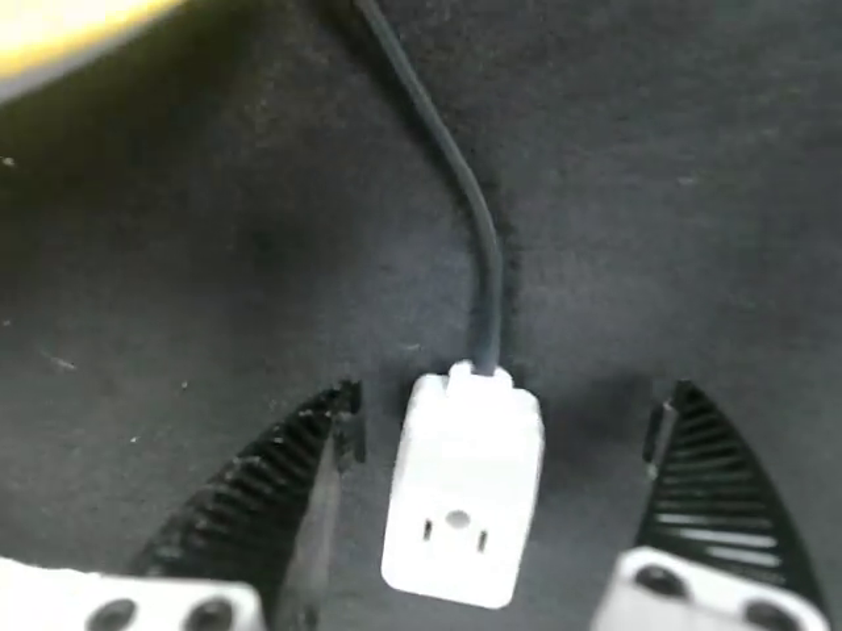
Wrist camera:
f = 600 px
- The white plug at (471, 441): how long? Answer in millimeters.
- It's about 49 millimeters long.
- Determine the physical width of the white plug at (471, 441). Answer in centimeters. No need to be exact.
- That'd be about 3 centimeters.
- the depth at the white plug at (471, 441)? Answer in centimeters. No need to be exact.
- The depth is 12 centimeters.
